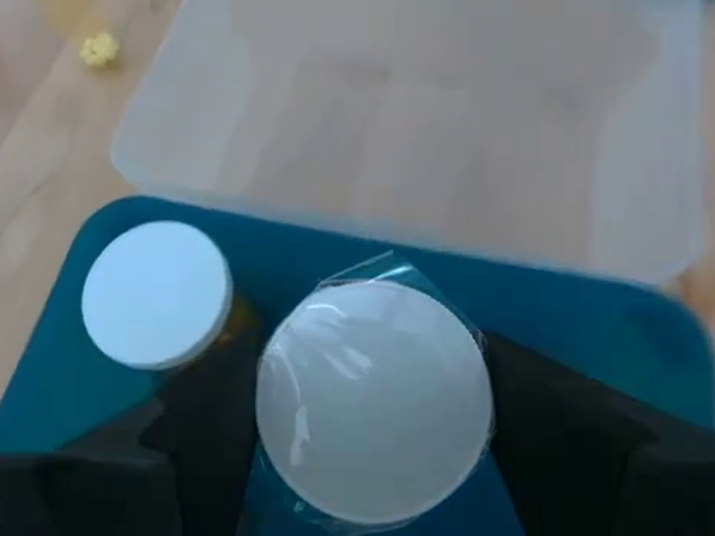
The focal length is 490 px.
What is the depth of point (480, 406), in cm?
9.1
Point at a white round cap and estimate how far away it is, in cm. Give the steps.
Location: (157, 299)
Endpoints: (82, 296), (231, 296)
Size in pixels = 231 - 82 = 149 px
Real size: about 4.4 cm
Depth = focal length * real size / size in pixels = 490 * 4.4 / 149 = 14.5 cm
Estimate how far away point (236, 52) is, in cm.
26.8
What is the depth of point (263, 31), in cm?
27.2
